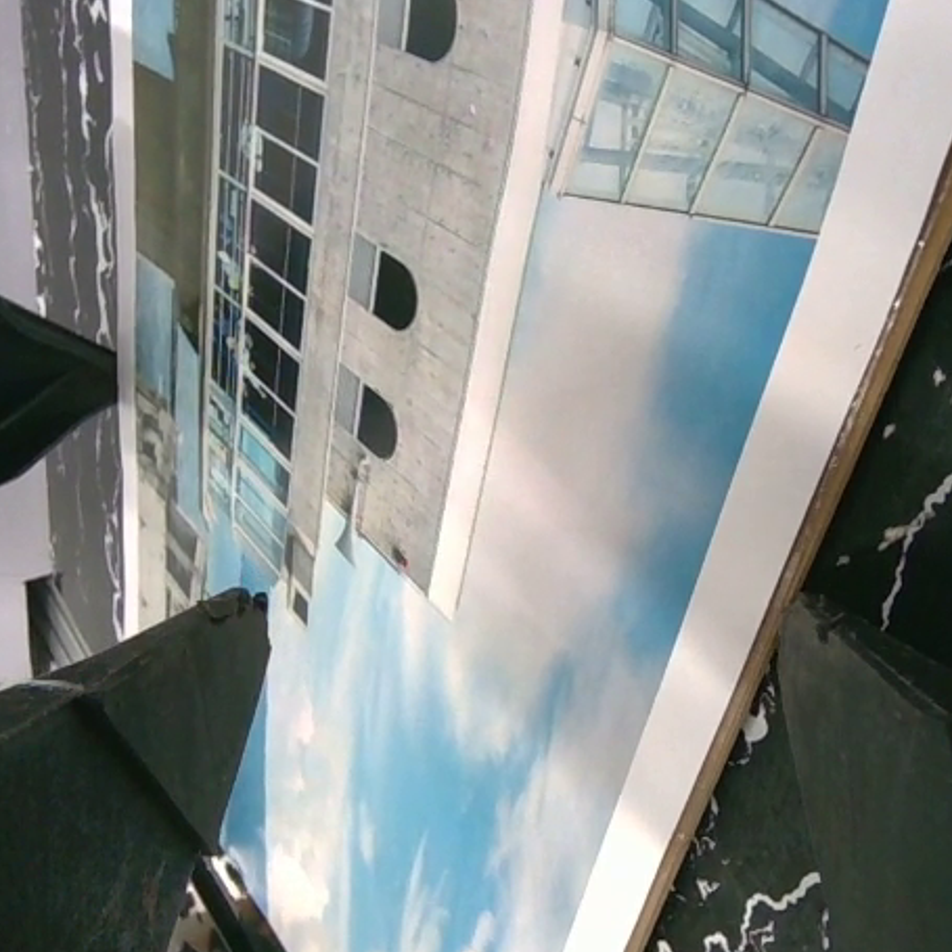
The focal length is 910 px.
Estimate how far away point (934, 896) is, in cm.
8.9
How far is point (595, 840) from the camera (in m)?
0.201
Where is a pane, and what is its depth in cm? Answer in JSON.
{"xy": [699, 101], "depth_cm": 14.6}
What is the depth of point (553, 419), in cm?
18.6
